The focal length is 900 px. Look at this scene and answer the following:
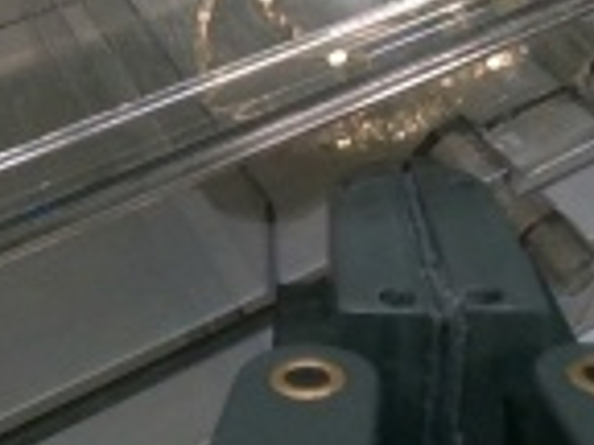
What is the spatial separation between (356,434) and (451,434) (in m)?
0.017

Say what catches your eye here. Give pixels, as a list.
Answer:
- box (51, 43)

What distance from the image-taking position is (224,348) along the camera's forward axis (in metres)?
0.101

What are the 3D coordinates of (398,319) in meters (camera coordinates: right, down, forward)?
(0.009, 0.008, 0.079)

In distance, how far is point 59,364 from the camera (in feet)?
0.348

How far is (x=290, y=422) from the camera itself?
0.068 metres

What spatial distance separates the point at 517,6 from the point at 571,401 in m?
0.053

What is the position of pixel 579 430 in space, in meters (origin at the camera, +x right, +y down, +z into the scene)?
(0.021, 0.015, 0.066)

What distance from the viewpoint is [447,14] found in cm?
9.3

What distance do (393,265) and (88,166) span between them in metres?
0.031

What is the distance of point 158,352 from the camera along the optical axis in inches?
3.83

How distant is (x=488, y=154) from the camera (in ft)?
0.371

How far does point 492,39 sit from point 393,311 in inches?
1.36

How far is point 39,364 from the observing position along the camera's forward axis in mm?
105

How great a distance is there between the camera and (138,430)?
4.02 inches
